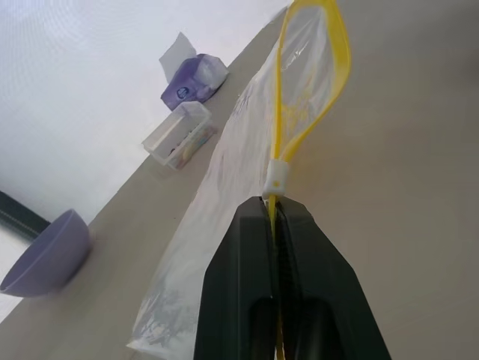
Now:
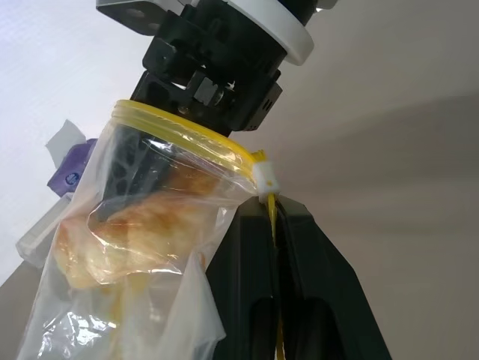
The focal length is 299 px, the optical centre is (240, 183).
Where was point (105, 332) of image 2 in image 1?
hidden
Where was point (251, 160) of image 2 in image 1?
moved
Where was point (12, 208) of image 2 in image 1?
[130, 119]
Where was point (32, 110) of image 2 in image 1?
[147, 26]
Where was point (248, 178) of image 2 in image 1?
moved
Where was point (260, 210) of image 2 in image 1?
on the gripper
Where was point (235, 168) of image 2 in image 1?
moved
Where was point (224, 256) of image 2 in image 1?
on the gripper
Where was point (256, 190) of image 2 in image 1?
moved
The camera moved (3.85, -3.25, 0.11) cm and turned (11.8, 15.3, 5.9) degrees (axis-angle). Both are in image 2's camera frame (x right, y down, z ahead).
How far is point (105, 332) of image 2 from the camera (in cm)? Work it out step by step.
In image 1: hidden, so can't triangulate
Depth ≈ 11.8 cm
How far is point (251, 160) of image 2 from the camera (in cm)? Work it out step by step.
In image 1: it moved, so can't triangulate
Depth ≈ 9.8 cm
